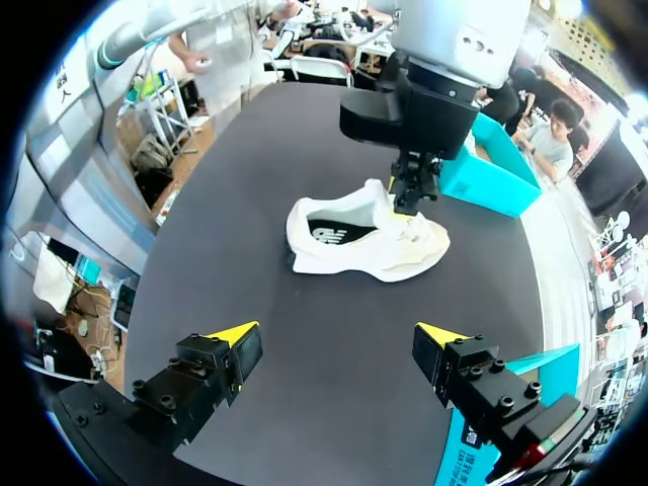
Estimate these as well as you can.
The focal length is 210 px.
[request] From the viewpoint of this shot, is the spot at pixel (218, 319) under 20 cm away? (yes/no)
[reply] no
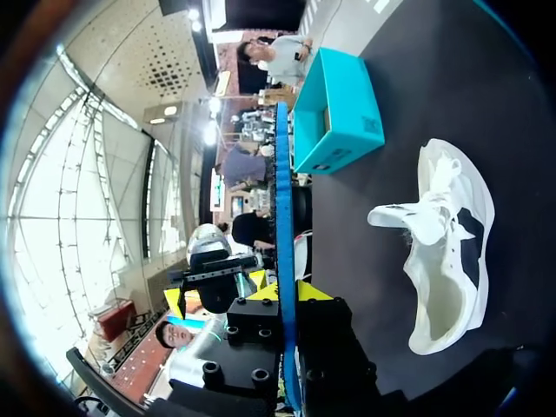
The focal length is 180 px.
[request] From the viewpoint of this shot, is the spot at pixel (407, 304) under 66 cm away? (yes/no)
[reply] yes
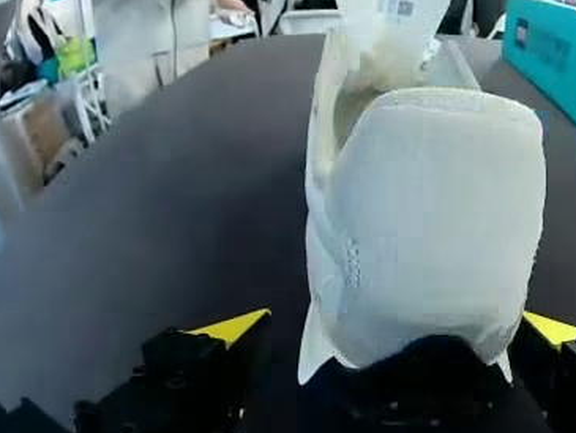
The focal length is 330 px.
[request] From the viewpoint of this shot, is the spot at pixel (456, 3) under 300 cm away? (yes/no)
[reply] yes
